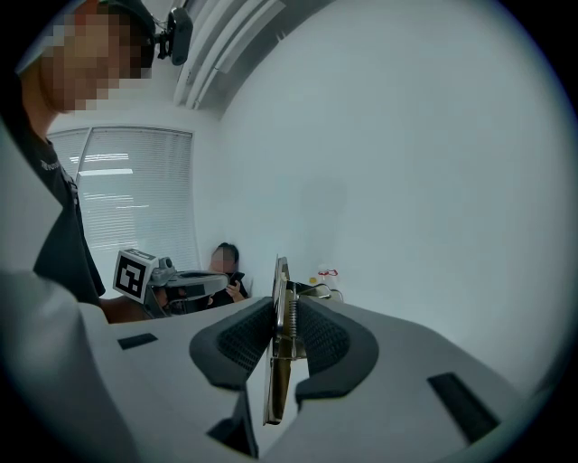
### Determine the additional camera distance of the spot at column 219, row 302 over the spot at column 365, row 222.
44 cm

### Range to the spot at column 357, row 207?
39 cm

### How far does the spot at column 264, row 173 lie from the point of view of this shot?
68 cm

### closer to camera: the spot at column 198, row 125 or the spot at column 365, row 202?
the spot at column 365, row 202

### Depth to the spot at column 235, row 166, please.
89 cm

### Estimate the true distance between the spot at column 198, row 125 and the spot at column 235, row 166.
89 cm

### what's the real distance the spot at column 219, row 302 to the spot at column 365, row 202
102 cm

